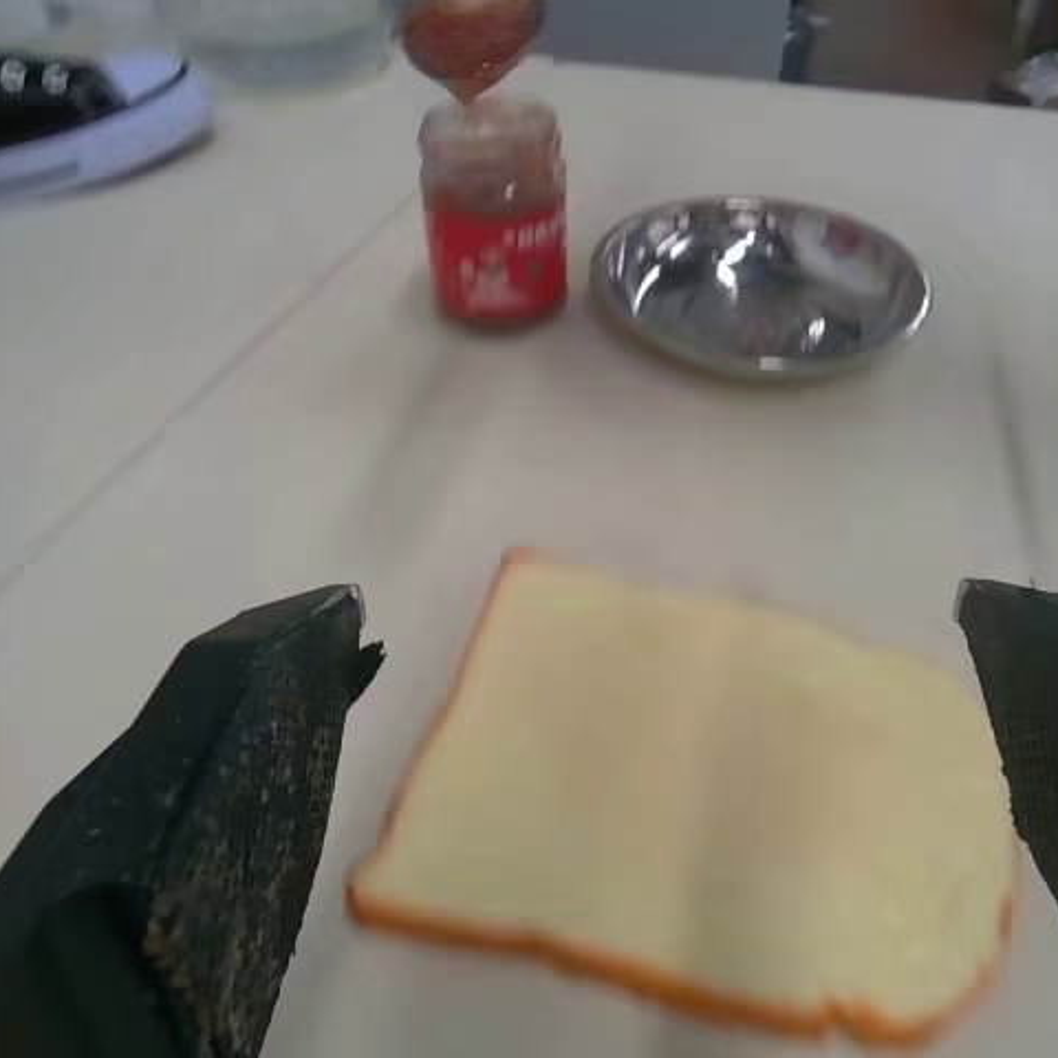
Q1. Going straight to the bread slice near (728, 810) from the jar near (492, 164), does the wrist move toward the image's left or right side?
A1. Right

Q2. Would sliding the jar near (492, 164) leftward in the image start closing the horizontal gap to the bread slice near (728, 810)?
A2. No

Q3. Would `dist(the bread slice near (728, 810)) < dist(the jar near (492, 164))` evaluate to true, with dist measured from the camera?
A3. Yes

